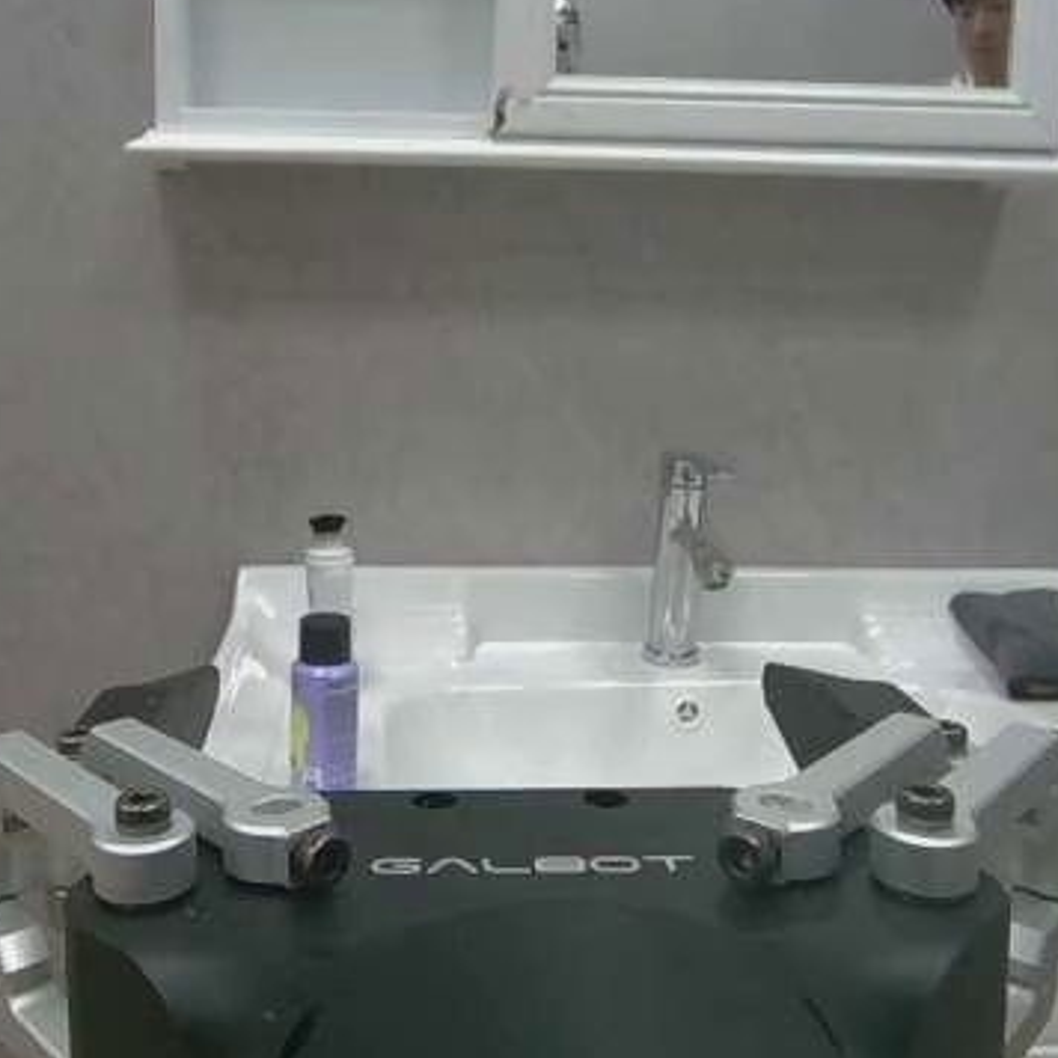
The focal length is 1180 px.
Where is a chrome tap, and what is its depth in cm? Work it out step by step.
Pixel: (687, 560)
Edge pixels: (683, 664), (704, 457)
Apparent size = √((704 − 683)² + (664 − 457)²) = 208 px
Physical size ≈ 19.2 cm
Depth = focal length × physical size / apparent size = 1180 × 19.2 / 208 = 108.9 cm
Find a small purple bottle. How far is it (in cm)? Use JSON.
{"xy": [325, 679], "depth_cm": 74.5}
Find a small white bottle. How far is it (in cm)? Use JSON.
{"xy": [325, 560], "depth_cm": 94.3}
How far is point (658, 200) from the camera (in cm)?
108.0
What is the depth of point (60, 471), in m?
1.096
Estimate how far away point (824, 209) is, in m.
1.089
